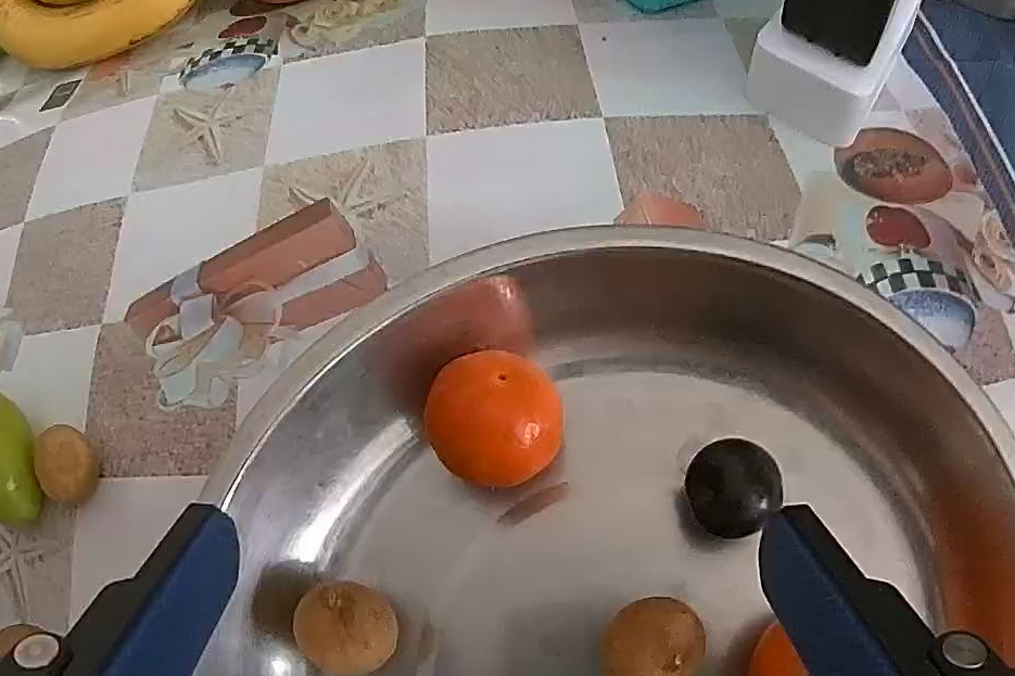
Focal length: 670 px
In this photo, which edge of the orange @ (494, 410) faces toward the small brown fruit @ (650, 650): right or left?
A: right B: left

A

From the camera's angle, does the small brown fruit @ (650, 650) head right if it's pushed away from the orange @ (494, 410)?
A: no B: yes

B

